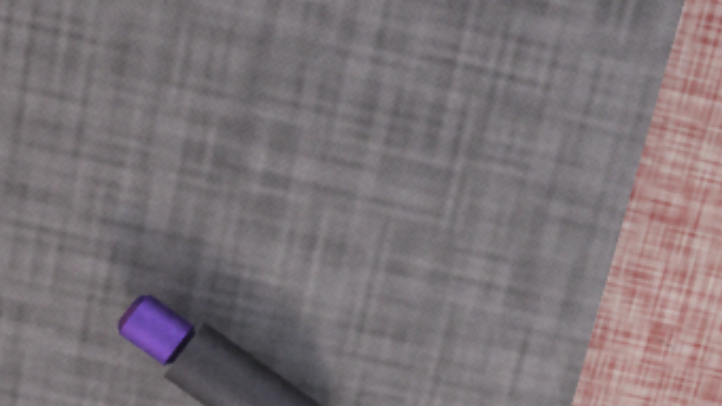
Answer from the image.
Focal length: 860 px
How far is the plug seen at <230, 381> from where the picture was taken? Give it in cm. It's about 17.4 cm away.
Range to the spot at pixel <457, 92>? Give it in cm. Approximately 17.9 cm.
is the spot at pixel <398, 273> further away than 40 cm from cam No.
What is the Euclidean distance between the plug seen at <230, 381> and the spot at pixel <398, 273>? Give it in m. Straight line: 0.042 m.
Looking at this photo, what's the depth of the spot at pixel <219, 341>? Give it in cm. It's about 17.8 cm away.
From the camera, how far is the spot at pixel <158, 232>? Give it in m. Close to 0.185 m.
